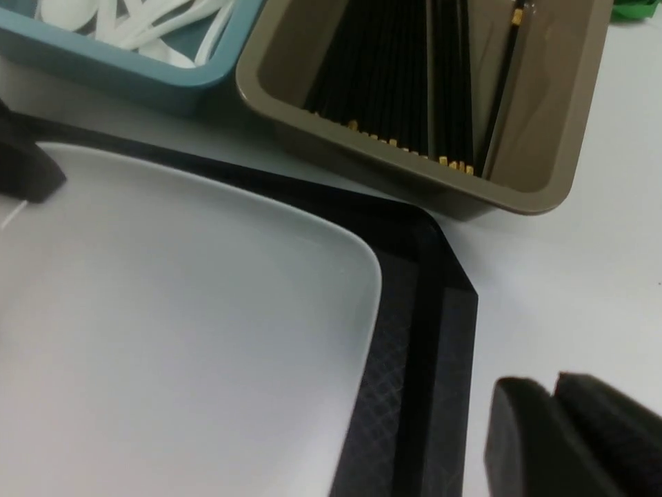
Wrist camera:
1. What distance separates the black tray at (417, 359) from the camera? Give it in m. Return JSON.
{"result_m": 0.437}
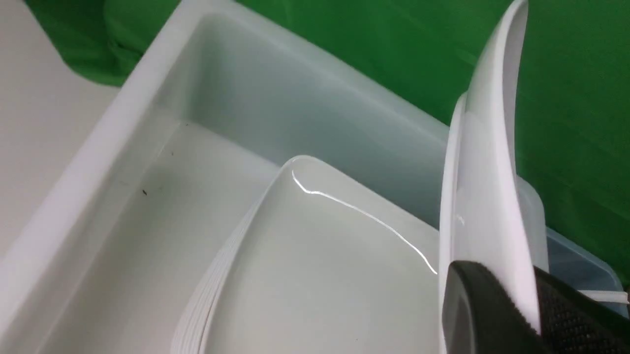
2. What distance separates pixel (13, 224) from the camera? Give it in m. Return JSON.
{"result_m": 0.374}
